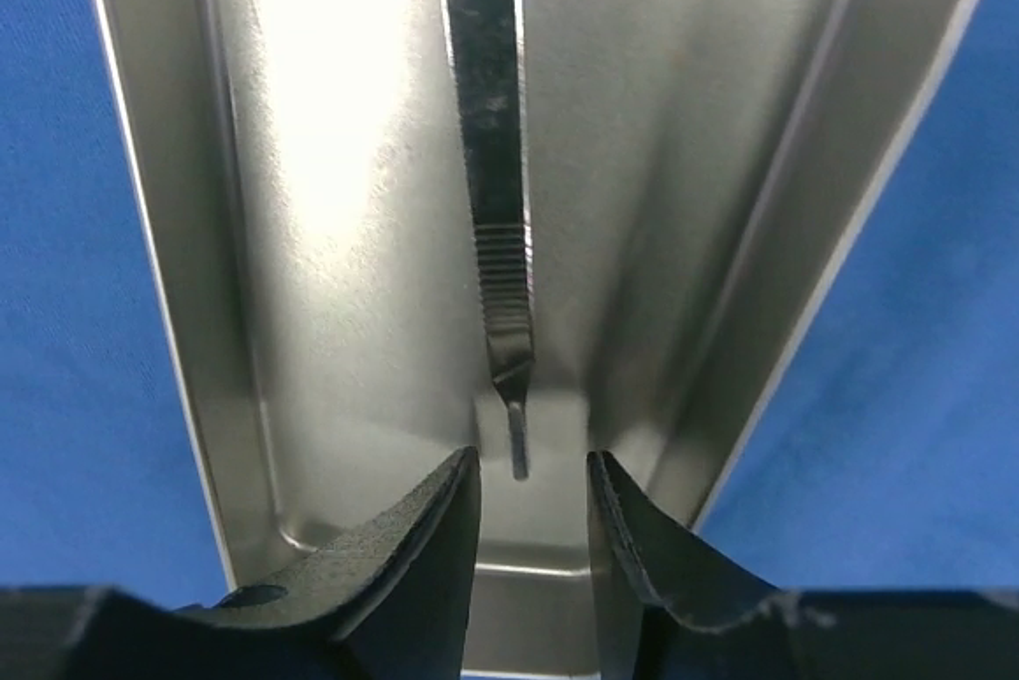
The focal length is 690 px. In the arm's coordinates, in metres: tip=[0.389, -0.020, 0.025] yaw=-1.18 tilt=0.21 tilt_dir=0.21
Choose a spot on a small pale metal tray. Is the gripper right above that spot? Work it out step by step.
Small pale metal tray: at (724, 102)
Spot straight below the gripper: (535, 444)
Error right in the image ≈ 0.030 m
Error up in the image ≈ 0.075 m
Image right, in the arm's axes = (cos(yaw), sin(yaw)) = (cos(-1.18), sin(-1.18)) = (0.381, -0.925)
Image up, in the arm's axes = (-sin(yaw), cos(yaw)) = (0.925, 0.381)
Move = error right × image right + error up × image up = 0.030 × (0.381, -0.925) + 0.075 × (0.925, 0.381) = (0.081, 0.001) m
New position = tip + move = (0.389, -0.020) + (0.081, 0.001) = (0.470, -0.019) m
Length of the move = √(0.081² + 0.001²) = 0.081 m
Lined up (within 0.02 m)? 0.081 ≥ 0.02, so no
